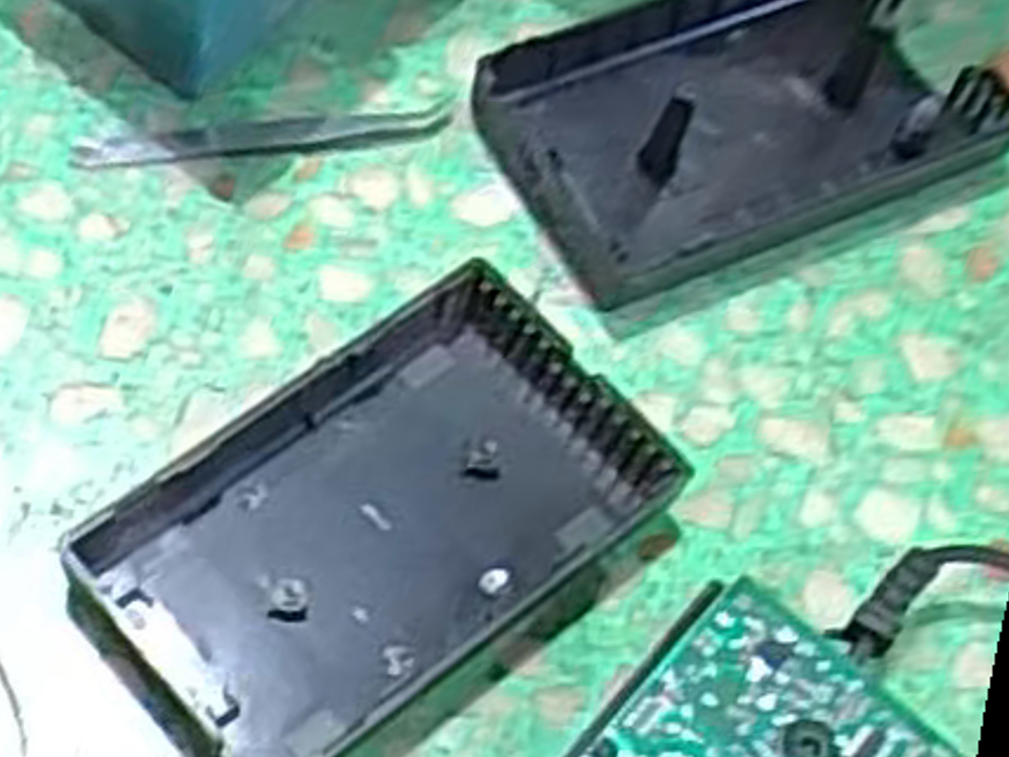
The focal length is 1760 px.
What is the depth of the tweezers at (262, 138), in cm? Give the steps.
Opposite edges: (72, 158), (452, 121)
Actual size across the view ≈ 11.7 cm
Apparent size = √((452 − 72)² + (158 − 121)²) = 382 px
Distance = focal length × actual size / apparent size = 1760 × 11.7 / 382 = 53.9 cm
